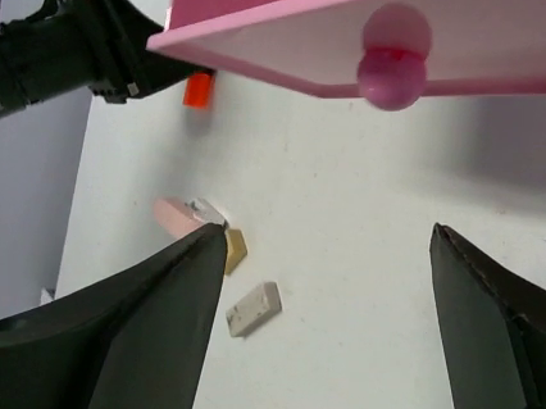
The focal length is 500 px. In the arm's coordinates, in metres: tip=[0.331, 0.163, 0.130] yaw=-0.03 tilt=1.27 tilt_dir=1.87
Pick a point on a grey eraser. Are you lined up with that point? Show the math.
Grey eraser: pixel (259, 307)
Spot straight below the gripper: (517, 260)
Offset right in the picture ≈ -0.191 m
Offset up in the picture ≈ -0.023 m
Picture right, in the arm's axes = (cos(yaw), sin(yaw)) = (cos(-0.03), sin(-0.03)) = (1.000, -0.030)
Picture up, in the arm's axes = (-sin(yaw), cos(yaw)) = (0.030, 1.000)
Move = offset right · picture right + offset up · picture up = -0.191 · (1.000, -0.030) + (-0.023) · (0.030, 1.000) = (-0.192, -0.017) m
Target = tip + move = (0.331, 0.163) + (-0.192, -0.017) = (0.139, 0.146) m
Distance to move = √((-0.192)² + (-0.017)²) = 0.193 m
Lined up (within 0.02 m)? 0.193 ≥ 0.02, so no
